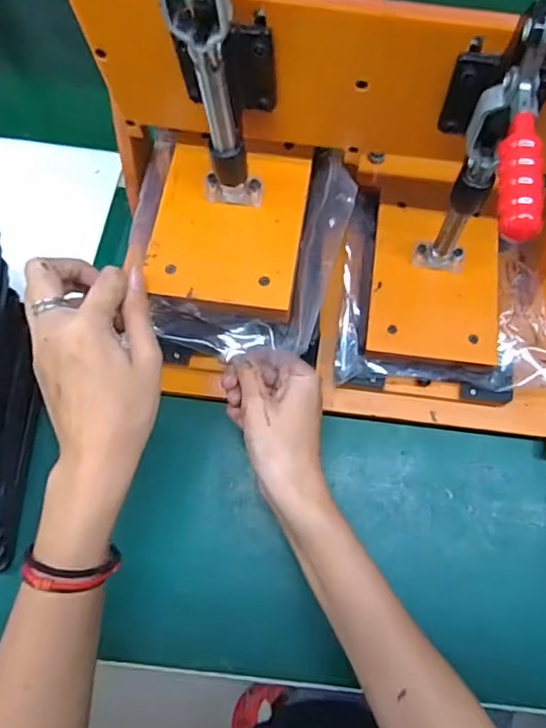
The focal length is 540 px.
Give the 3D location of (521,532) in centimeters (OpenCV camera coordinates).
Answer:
(20.0, 13.4, 42.2)

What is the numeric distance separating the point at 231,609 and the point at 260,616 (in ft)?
0.07

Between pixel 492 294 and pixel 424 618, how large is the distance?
25.5cm

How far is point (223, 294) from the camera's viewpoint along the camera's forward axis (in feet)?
1.19

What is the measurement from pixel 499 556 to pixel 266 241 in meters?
0.30

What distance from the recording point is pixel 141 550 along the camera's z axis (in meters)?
0.44

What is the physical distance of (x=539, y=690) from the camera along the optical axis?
390 millimetres

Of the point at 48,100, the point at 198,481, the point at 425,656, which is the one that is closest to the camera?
the point at 425,656

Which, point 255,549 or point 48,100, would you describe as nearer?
point 255,549

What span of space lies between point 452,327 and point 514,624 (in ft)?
0.75

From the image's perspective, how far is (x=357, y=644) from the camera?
34.1cm

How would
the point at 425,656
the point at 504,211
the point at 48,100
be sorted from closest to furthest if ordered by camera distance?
the point at 504,211 → the point at 425,656 → the point at 48,100

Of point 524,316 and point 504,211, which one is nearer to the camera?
point 504,211

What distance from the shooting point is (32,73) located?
103.4 cm

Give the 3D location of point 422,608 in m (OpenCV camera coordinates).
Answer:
(0.115, 0.185, 0.414)

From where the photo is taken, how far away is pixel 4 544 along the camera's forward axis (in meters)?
0.43

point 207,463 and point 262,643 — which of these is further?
point 207,463

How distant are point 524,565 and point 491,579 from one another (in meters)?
0.03

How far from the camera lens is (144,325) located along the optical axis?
349 millimetres

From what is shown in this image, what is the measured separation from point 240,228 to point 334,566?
234 mm

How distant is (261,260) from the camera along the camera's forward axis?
369 mm

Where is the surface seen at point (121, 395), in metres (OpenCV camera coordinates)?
(-0.087, 0.017, 0.327)

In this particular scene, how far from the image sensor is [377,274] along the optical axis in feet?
1.39
